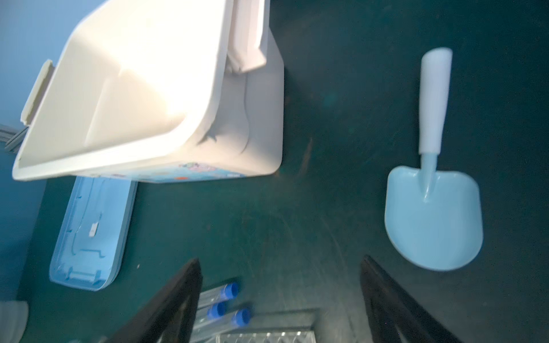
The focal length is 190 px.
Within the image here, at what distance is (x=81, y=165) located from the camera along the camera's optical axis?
163mm

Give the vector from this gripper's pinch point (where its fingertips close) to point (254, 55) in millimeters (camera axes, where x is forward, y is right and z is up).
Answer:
(52, -16, 123)

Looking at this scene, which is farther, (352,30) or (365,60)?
(352,30)

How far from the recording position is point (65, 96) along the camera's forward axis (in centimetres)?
28.4

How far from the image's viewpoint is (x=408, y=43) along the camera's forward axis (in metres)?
0.248

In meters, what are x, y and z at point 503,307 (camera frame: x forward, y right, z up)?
(0.156, 0.184, -0.115)

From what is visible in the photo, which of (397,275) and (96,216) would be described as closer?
(397,275)

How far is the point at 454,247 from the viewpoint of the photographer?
0.559 ft

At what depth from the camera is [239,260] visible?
0.870 feet

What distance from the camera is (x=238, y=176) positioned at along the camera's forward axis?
29.1 cm

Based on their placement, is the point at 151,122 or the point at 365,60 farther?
the point at 151,122

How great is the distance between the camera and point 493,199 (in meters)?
0.176

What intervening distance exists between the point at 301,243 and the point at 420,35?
0.288 m

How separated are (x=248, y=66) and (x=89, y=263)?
1.695ft

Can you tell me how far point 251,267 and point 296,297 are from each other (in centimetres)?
6.8

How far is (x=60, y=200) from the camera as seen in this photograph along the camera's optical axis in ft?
1.811

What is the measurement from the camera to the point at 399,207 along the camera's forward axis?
0.642ft

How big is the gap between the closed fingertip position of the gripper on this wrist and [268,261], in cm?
17.1

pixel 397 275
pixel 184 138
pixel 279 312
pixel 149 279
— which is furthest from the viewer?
pixel 149 279

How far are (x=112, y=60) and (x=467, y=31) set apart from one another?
0.525 meters

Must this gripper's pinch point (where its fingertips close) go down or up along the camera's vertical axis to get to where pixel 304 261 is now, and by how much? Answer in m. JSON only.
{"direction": "down", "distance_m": 0.066}

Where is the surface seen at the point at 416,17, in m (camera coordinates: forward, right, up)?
(0.253, 0.184, 0.172)

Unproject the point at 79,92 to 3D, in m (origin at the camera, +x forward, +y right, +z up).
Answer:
(0.299, -0.308, 0.094)

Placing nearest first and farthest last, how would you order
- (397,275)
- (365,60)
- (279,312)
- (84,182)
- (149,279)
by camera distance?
(397,275) → (279,312) → (365,60) → (149,279) → (84,182)

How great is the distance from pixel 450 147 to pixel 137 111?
1.577 feet

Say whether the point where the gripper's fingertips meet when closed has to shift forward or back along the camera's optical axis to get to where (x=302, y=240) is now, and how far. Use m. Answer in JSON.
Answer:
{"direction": "forward", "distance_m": 0.143}

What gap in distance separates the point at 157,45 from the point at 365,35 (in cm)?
32.8
